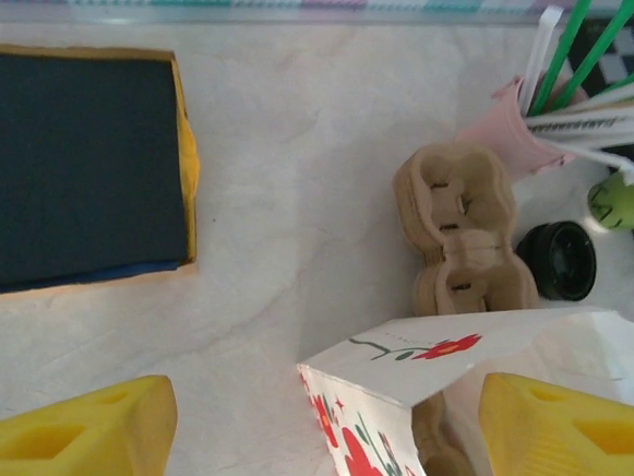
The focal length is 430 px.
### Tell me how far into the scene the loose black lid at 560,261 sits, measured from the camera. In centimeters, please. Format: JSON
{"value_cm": 48.3}

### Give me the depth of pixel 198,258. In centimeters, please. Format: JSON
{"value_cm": 41.6}

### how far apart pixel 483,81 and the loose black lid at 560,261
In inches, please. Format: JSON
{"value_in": 9.9}

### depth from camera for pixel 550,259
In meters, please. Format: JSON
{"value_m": 0.454}

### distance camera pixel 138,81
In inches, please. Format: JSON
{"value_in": 15.6}

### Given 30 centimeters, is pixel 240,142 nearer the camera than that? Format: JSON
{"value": false}

